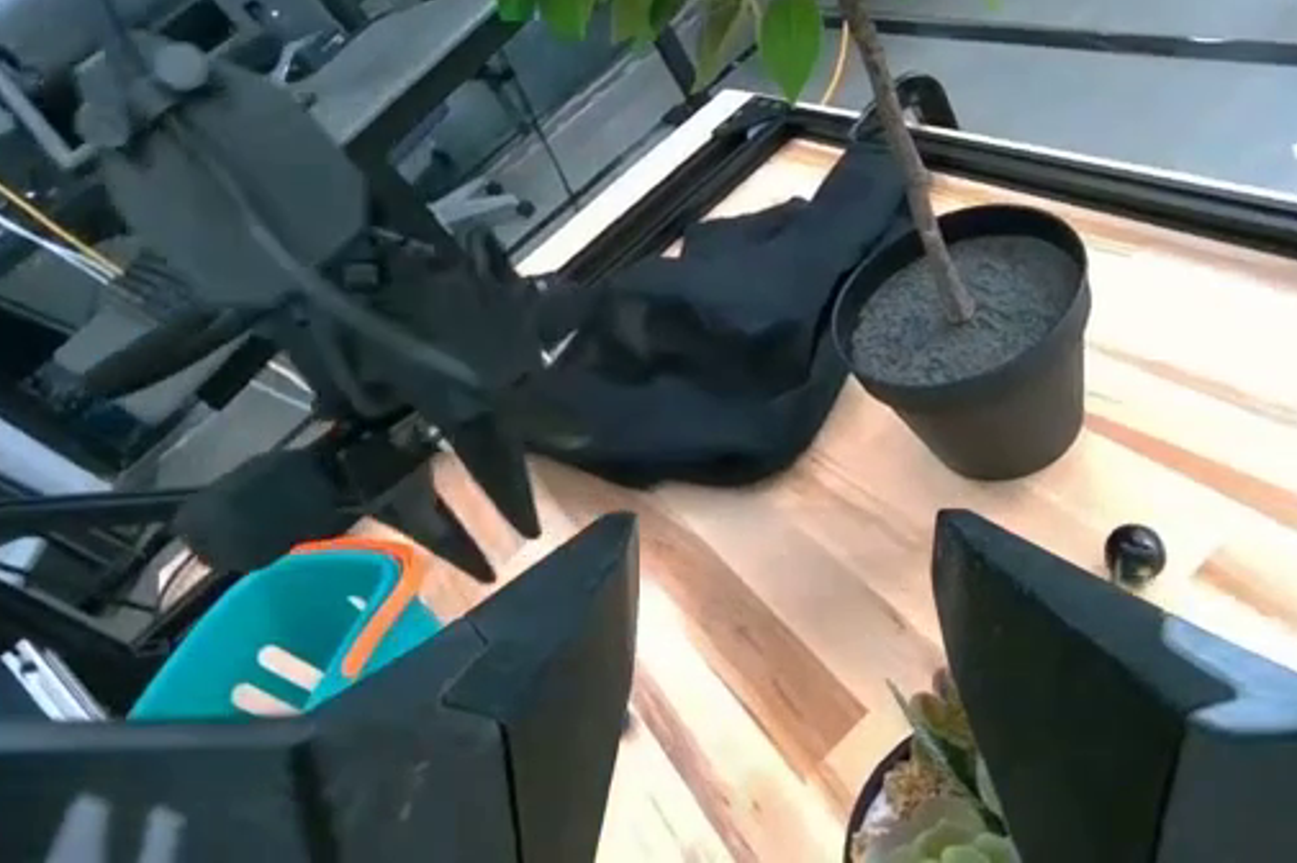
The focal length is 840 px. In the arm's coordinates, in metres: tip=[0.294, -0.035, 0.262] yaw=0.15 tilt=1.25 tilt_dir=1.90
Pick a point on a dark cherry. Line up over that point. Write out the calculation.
Dark cherry: pixel (1139, 556)
Going straight down, the gripper lands: below the image
Error right in the image ≈ 0.053 m
Error up in the image ≈ 0.156 m
Image right, in the arm's axes = (cos(yaw), sin(yaw)) = (cos(0.15), sin(0.15)) = (0.989, 0.149)
Image up, in the arm's axes = (-sin(yaw), cos(yaw)) = (-0.149, 0.989)
Move = error right · image right + error up · image up = 0.053 · (0.989, 0.149) + 0.156 · (-0.149, 0.989) = (0.029, 0.162) m
Target = tip + move = (0.294, -0.035) + (0.029, 0.162) = (0.323, 0.127) m
Distance to move = √(0.029² + 0.162²) = 0.165 m
Lined up already (within 0.02 m)? 0.165 ≥ 0.02, so no
